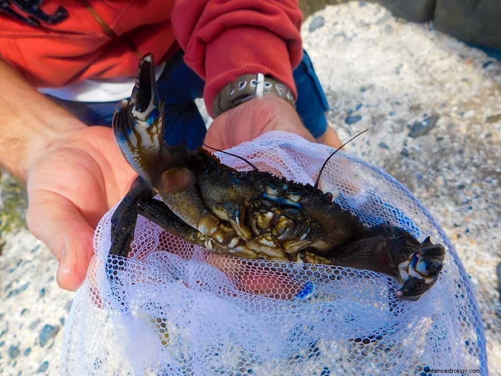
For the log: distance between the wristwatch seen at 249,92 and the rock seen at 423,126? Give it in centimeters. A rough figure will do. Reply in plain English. That's roughly 23 centimetres.
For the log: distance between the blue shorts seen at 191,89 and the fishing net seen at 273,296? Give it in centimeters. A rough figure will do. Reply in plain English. That's roughly 30 centimetres.
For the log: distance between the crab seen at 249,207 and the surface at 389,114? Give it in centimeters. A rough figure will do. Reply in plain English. That's roughly 33 centimetres.
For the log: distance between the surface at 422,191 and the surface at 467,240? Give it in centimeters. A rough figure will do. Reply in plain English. That's roughly 7 centimetres.
